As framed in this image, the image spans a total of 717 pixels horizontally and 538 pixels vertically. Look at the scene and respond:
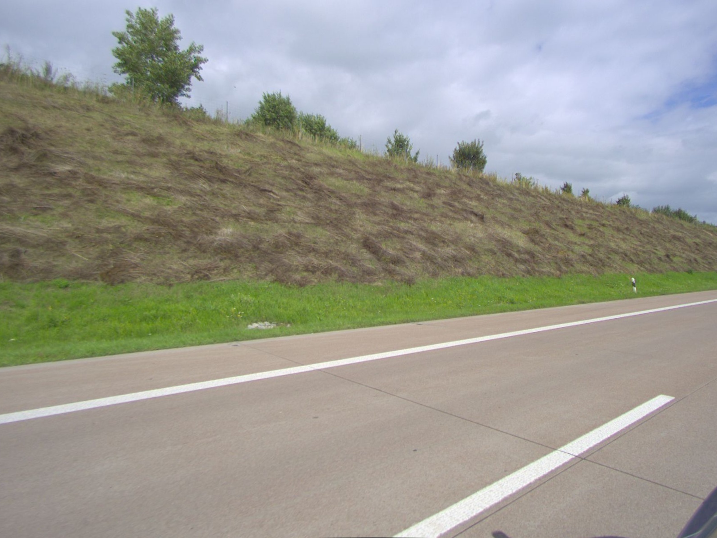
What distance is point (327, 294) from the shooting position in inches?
612

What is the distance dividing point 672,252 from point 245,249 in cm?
4696

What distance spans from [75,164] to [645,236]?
51392mm

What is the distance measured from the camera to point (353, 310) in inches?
572

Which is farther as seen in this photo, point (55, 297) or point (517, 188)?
point (517, 188)

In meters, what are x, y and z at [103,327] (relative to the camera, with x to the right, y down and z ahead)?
(-5.50, 1.22, 9.85)

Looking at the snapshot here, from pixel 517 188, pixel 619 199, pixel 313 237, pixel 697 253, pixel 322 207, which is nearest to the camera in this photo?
pixel 313 237

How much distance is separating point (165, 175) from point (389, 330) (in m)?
12.8

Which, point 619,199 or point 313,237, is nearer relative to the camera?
point 313,237

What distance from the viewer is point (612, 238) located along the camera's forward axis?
136 ft

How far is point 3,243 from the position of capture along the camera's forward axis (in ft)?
39.1

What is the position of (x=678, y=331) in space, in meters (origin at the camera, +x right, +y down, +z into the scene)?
(7.42, 1.39, 10.03)

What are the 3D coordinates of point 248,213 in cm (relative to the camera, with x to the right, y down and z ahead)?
(-445, -218, 1823)

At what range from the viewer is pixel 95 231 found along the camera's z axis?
13.7 m

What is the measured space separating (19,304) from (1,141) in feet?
27.8

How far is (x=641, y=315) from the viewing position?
1331cm

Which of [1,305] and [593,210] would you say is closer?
[1,305]

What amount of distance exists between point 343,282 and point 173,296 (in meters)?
6.19

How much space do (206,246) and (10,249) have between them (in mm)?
5097

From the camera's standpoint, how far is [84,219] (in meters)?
14.0

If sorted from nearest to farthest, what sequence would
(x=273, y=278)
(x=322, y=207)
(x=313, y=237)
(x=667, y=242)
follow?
(x=273, y=278) → (x=313, y=237) → (x=322, y=207) → (x=667, y=242)

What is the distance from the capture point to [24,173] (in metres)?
14.8

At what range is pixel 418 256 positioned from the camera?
21043 millimetres
